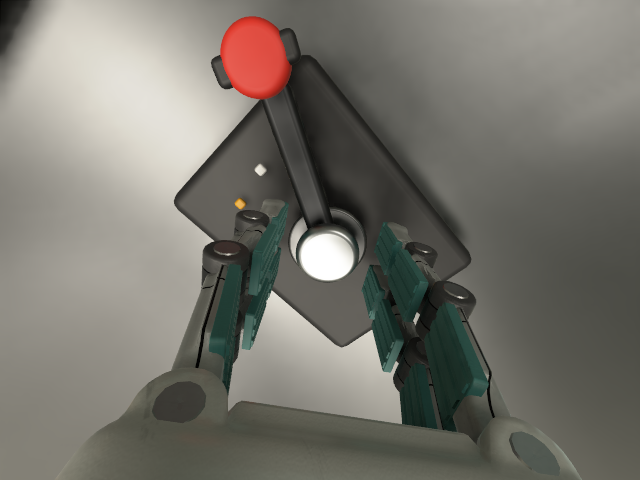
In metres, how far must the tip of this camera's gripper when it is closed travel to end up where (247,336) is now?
0.054

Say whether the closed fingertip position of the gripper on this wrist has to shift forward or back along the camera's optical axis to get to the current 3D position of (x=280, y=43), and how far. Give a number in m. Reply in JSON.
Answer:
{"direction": "back", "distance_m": 0.041}

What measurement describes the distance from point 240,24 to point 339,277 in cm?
12.3

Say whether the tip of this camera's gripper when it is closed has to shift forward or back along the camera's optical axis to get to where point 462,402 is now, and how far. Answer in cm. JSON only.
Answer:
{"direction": "back", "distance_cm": 8.1}

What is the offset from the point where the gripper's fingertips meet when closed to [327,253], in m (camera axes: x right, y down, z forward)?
(0.000, -0.006, 0.007)

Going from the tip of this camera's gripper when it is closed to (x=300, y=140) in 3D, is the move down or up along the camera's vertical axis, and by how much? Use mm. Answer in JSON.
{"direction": "up", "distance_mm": 64}

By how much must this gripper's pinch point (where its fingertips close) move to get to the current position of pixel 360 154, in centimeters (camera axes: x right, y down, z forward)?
(1.9, -6.3, 1.4)

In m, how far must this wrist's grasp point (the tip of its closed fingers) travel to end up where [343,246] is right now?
0.014

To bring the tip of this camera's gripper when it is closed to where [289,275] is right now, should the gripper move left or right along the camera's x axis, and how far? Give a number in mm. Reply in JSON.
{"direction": "left", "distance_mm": 25}

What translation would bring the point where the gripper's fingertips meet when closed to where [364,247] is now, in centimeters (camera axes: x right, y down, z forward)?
(2.3, -0.9, 2.2)

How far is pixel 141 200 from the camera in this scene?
7.93 inches

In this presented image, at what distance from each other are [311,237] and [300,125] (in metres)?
0.057

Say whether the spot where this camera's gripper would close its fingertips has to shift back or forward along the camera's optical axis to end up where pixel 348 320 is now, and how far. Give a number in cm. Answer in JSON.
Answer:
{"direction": "forward", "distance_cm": 6.4}

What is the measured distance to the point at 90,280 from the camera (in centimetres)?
23.1

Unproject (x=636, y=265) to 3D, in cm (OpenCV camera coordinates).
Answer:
(23.9, 1.9, 21.3)

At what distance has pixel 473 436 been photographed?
60mm

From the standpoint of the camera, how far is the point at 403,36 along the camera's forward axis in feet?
0.519

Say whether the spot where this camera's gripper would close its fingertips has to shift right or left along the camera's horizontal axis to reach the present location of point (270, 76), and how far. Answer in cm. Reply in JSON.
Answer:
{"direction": "left", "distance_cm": 2.4}

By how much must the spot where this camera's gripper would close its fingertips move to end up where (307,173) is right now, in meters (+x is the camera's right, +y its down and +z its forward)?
(-0.011, -0.049, 0.001)
